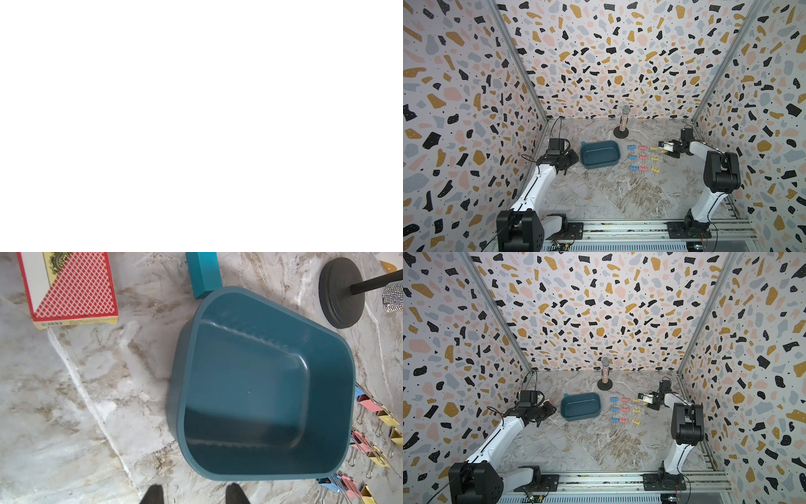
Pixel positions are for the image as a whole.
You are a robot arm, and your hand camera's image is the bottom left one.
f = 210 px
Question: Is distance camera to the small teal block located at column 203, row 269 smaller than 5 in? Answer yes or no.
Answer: no

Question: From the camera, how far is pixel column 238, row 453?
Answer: About 10 in.

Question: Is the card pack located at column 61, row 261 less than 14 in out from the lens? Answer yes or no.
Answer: yes

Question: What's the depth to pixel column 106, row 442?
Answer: Maybe 8 in.

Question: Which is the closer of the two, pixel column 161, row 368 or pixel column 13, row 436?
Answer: I'd say pixel column 13, row 436.

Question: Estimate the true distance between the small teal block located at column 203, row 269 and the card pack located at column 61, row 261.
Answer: Approximately 5 in.

